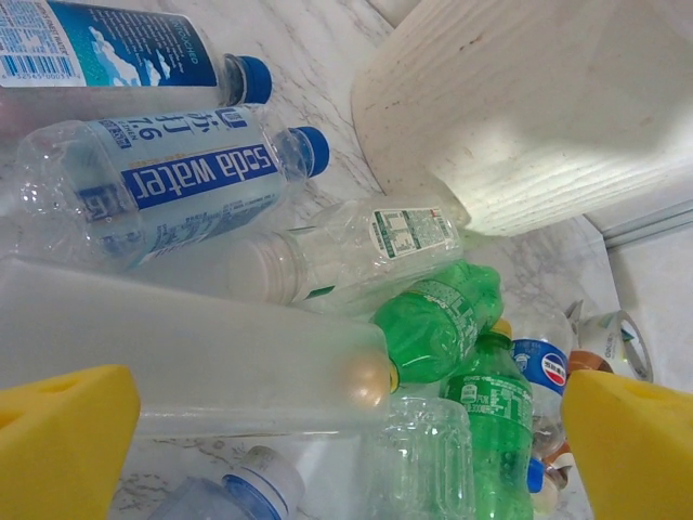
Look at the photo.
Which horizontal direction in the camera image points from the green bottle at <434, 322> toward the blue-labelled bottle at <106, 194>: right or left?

Left.

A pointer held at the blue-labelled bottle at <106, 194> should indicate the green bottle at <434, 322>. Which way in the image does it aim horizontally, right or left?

Right.

